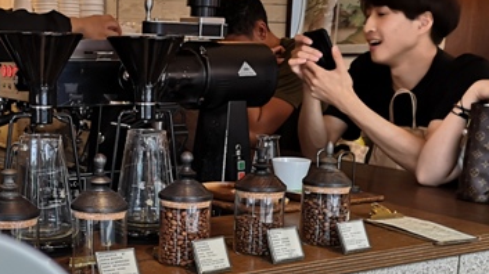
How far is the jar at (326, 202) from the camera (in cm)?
139.8
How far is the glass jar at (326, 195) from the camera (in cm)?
139.8
